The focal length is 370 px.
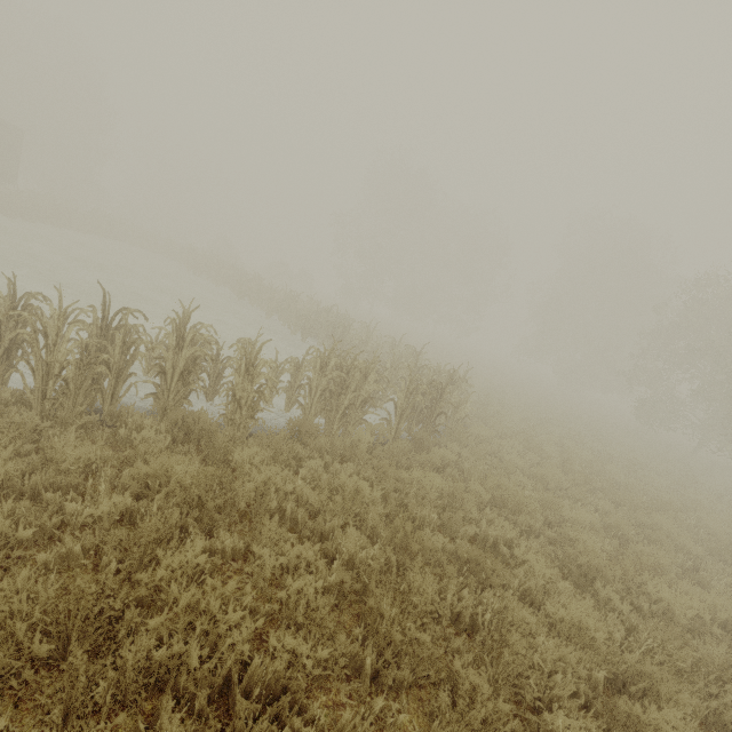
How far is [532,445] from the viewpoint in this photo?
11.1 m

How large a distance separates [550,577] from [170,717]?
471 cm

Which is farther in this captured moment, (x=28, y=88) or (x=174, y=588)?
(x=28, y=88)

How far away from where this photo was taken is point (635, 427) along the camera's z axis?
27.1 m

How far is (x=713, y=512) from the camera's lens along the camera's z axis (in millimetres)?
10633

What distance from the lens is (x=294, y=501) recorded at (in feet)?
16.6

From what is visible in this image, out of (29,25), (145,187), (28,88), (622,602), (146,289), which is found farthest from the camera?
(145,187)

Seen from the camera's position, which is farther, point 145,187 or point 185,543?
point 145,187

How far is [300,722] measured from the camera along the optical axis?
2.62 meters

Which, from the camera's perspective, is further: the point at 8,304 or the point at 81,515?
the point at 8,304

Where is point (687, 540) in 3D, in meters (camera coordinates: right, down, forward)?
(6.85, 3.71, 7.78)

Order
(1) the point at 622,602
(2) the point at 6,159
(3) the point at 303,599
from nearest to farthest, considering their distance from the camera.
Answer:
(3) the point at 303,599
(1) the point at 622,602
(2) the point at 6,159

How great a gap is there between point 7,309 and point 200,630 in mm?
5490

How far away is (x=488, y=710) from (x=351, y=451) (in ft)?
13.6

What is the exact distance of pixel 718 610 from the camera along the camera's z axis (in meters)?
5.40

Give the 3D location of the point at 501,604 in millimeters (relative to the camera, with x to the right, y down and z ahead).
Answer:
(1487, 2616, 4016)

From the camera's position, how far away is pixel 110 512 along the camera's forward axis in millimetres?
3695

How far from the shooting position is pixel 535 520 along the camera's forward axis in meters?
6.74
